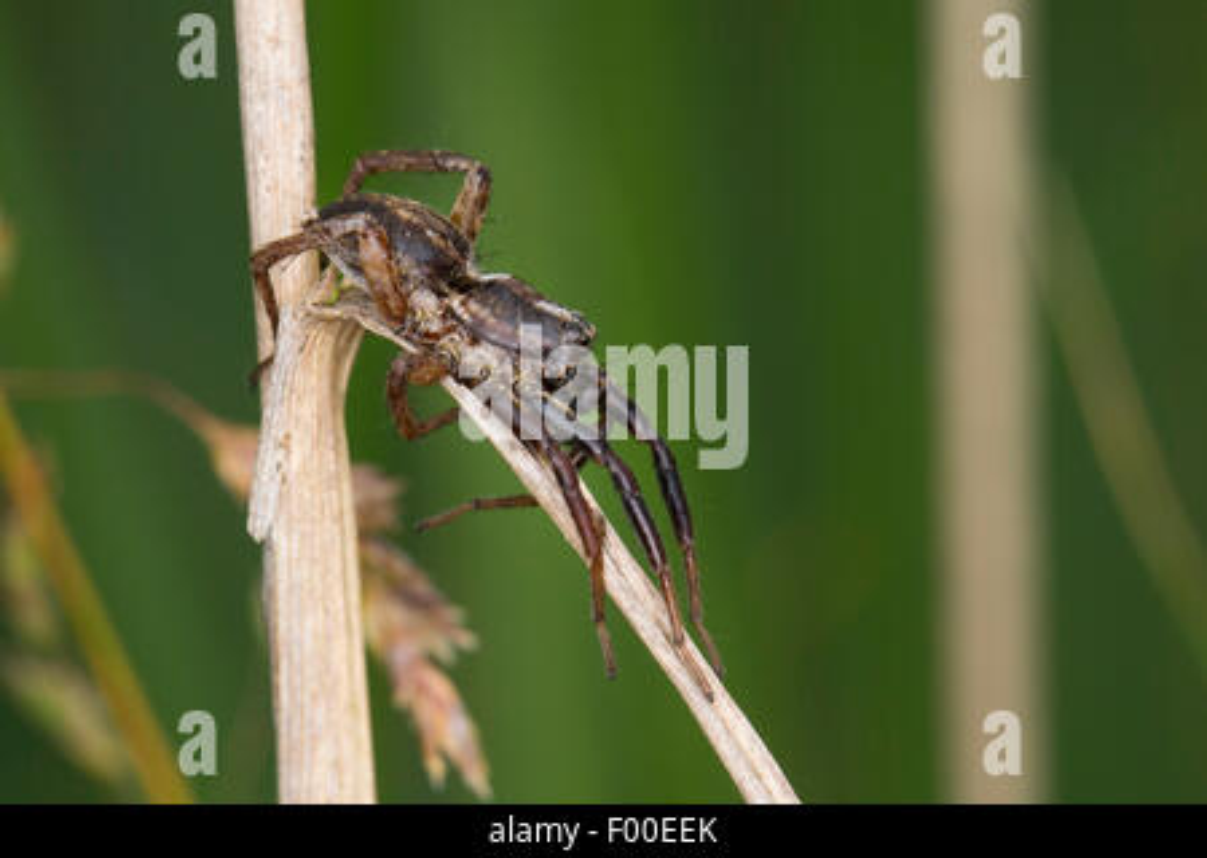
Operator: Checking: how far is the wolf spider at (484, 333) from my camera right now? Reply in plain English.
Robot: The depth of the wolf spider at (484, 333) is 7.3 centimeters.
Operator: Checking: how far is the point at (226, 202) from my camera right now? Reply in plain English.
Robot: The depth of the point at (226, 202) is 8.0 centimeters.
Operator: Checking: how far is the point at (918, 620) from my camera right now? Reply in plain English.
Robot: The depth of the point at (918, 620) is 8.4 centimeters.
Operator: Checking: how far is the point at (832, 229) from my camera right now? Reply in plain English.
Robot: The depth of the point at (832, 229) is 8.2 centimeters.
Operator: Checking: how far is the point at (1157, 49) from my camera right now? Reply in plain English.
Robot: The depth of the point at (1157, 49) is 8.1 centimeters.
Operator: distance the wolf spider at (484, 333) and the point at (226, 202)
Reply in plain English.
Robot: Straight-line distance, the wolf spider at (484, 333) to the point at (226, 202): 1.3 centimeters.
